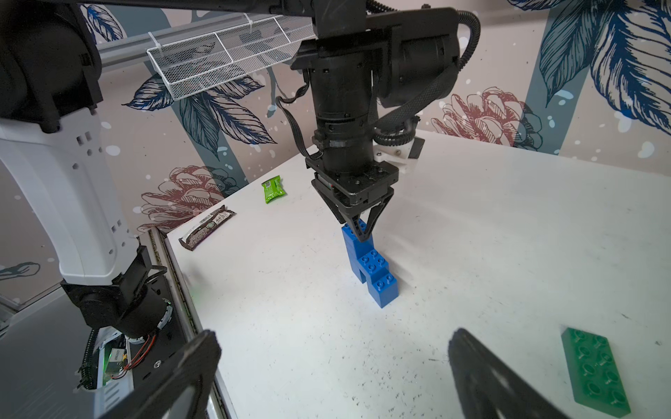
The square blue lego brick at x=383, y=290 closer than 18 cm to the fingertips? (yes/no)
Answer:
No.
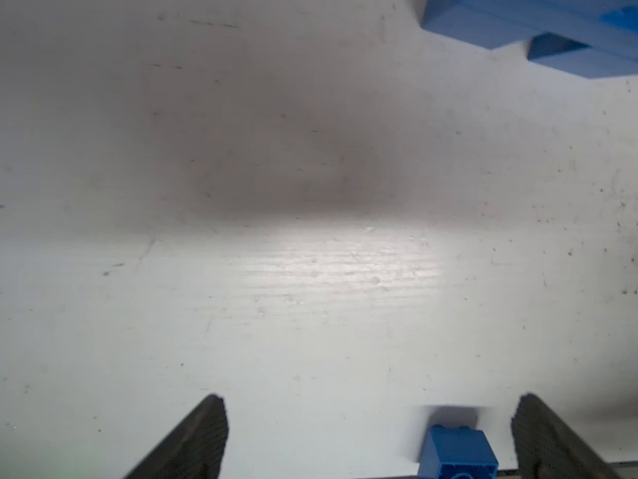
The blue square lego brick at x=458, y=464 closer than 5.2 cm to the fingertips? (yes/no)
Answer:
No.
